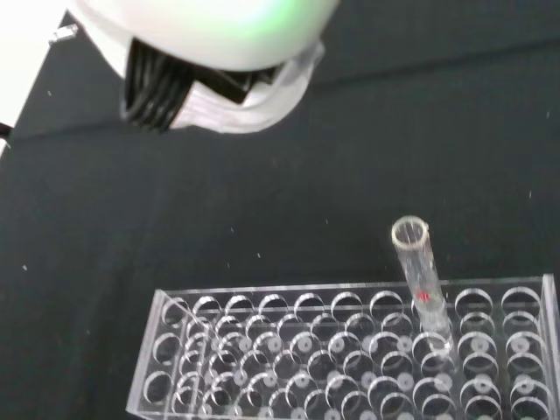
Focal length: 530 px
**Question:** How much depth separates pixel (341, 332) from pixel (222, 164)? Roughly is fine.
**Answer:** Pixel (222, 164) is farther by 12 cm.

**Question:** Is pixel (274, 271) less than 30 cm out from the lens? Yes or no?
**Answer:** no

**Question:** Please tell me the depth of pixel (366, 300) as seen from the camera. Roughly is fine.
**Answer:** Approximately 39 cm.

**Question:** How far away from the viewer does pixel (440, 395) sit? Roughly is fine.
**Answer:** It's about 34 cm away.

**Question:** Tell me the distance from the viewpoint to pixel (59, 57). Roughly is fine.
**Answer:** I'd estimate 69 cm.

